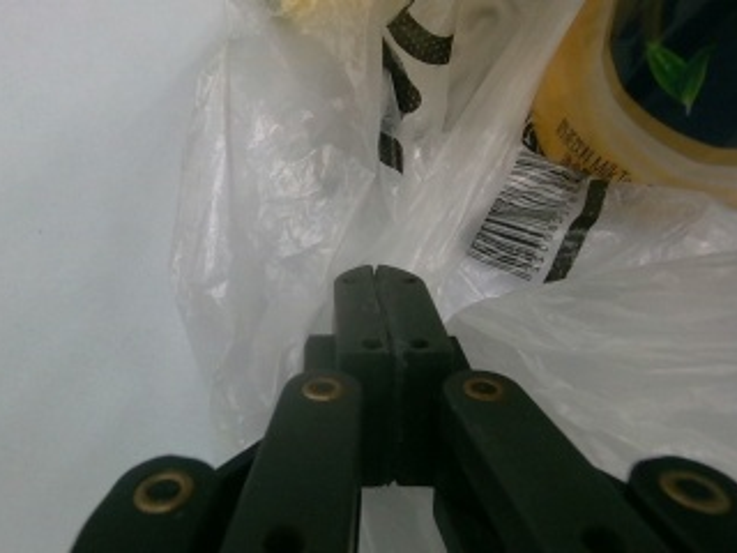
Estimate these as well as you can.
Estimate the camera's range to point <613, 180>. Measure in mm. Just the number.
99
Looking at this photo, what's the depth of point <546, 148>? Measure in mm. Just the number.
110
depth of point <231, 434>
Measure in mm. Just the number.
91
How far away does point <132, 316> sit from the point where this was shot? Measure in mm. Just the number.
116
Report the depth value at point <576, 213>. Measure in mm. Just the number.
98
Tell me the distance from the viewpoint to point <590, 284>. Measure in mm. Just the number.
99
How much distance separates the camera from point <698, 47>? Measure in mm. Just the number.
95
